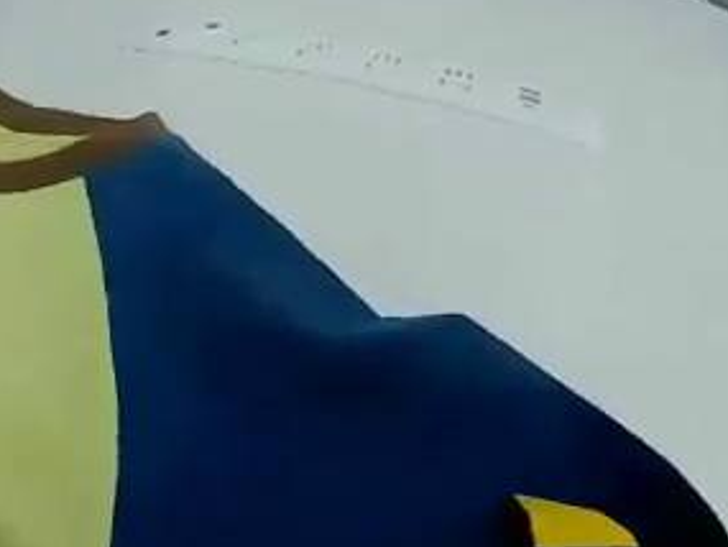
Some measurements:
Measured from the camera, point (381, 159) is 22.3 cm away.
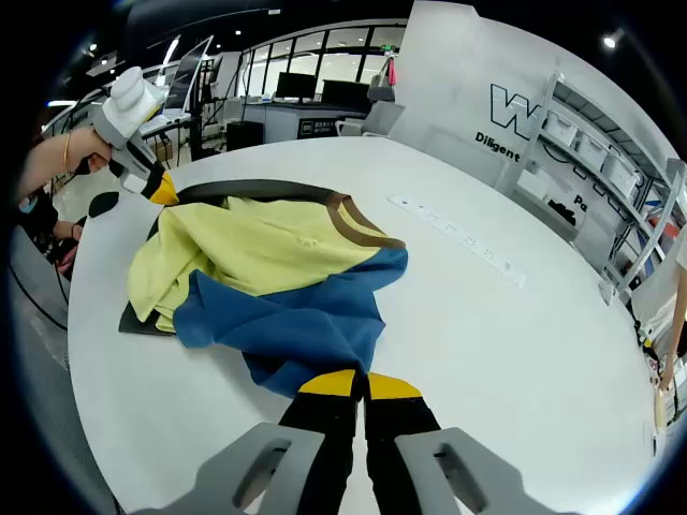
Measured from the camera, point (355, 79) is 263.9 cm away.
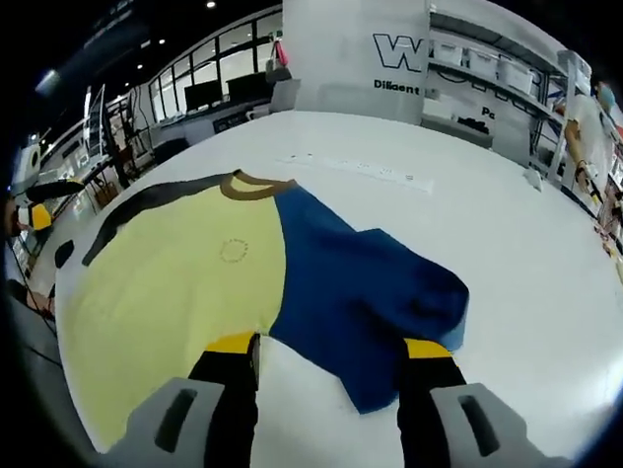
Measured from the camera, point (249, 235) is 22.5 cm away.
